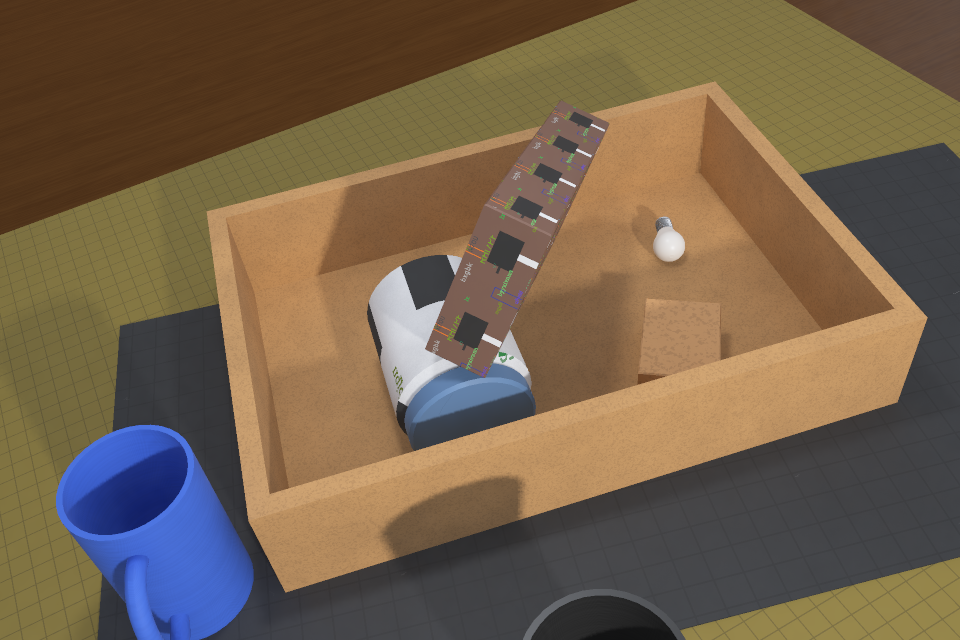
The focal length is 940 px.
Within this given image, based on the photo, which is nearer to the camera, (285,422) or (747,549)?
(747,549)

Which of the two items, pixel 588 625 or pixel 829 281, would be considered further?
pixel 829 281

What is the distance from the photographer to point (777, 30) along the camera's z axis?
876mm

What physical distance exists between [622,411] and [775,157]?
0.238 m

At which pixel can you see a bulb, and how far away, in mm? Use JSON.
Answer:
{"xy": [667, 241], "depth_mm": 656}

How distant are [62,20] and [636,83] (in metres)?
2.044

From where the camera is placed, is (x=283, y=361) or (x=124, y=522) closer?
(x=124, y=522)

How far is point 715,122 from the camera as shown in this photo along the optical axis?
2.245 feet

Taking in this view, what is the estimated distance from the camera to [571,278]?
0.669m

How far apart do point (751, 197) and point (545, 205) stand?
24.5 cm

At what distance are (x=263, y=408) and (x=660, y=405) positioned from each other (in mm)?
230

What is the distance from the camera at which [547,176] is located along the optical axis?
506mm

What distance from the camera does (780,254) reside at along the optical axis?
0.641 metres

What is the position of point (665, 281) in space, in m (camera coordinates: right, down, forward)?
(0.130, -0.027, 0.658)

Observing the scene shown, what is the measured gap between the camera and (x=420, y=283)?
0.562 m

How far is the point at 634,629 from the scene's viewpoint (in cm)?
40.3

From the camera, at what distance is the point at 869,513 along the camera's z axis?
0.521 meters

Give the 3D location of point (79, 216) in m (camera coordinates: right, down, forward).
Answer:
(-0.335, -0.087, 0.784)
